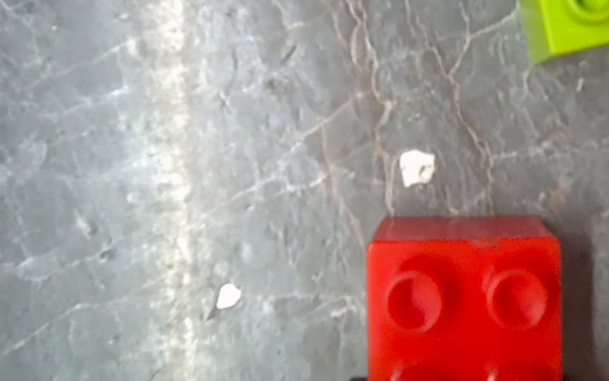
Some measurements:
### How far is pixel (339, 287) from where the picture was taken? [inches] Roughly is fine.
about 4 in

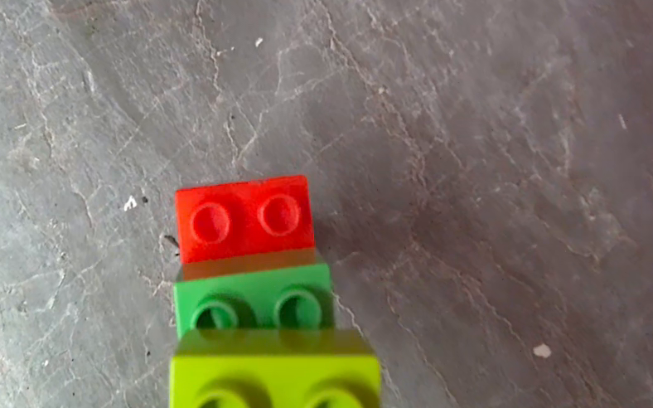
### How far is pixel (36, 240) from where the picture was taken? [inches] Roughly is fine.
about 8 in

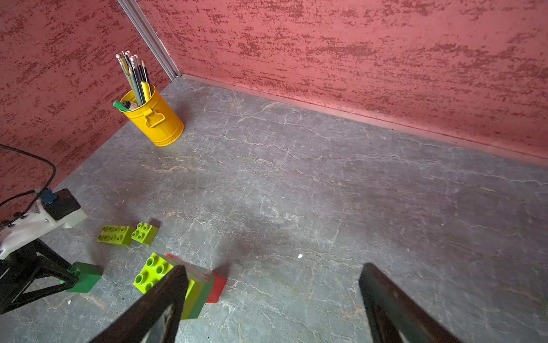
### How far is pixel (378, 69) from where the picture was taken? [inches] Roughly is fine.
about 13 in

